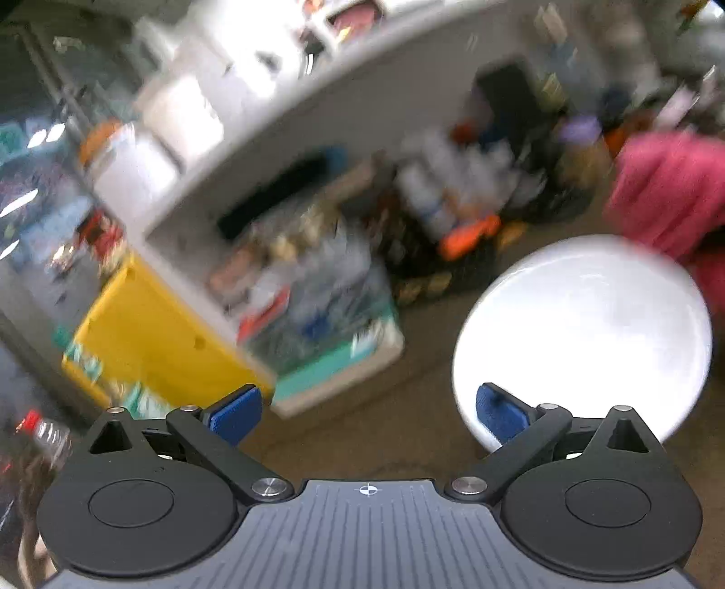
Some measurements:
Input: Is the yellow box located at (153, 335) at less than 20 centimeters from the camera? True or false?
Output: false
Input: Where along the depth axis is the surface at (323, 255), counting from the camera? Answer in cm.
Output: approx. 31 centimeters
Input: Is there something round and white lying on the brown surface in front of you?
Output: Yes, a round white object that looks like a plate is on the brown surface.
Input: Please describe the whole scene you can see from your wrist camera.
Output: The view is tilted and rather blurry, showing a cluttered brown work surface with many assorted items crowded along the back beneath a white shelf. A round white object lies on the right near something pinkish red, and a yellow box-like object is on the left. Your dark gripper with blue pads on its fingers fills the bottom of the view.
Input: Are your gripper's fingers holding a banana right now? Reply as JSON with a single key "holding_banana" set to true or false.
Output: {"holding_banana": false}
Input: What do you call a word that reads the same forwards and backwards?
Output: A word that reads the same in both directions is called a palindrome.
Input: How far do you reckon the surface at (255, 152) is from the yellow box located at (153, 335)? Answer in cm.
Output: approx. 26 centimeters
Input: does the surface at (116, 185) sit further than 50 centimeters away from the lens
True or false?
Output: false
